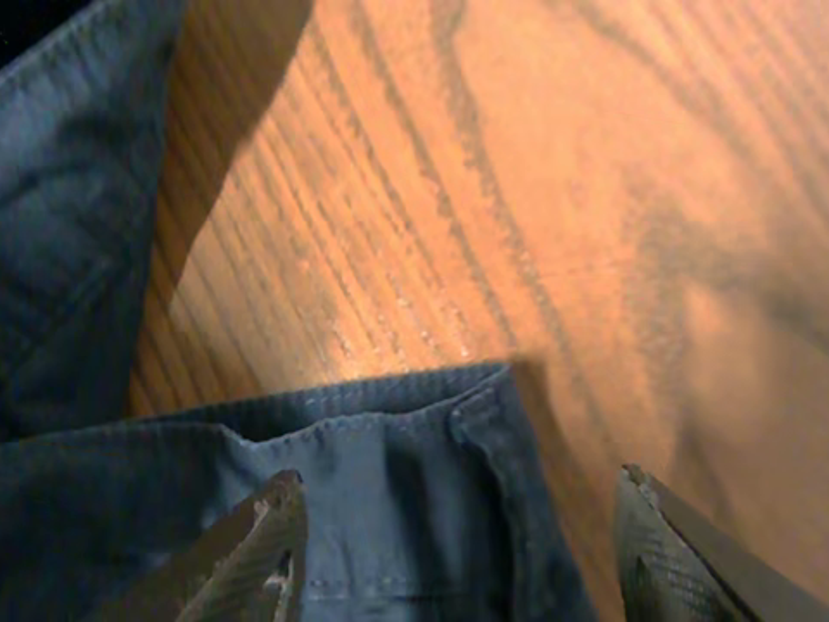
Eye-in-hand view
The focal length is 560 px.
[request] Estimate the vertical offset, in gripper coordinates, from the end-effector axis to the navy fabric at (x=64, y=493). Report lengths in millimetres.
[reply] 23 mm down.
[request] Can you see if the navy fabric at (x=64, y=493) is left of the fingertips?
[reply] Yes.
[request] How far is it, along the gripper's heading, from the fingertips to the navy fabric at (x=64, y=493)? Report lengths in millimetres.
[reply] 29 mm.
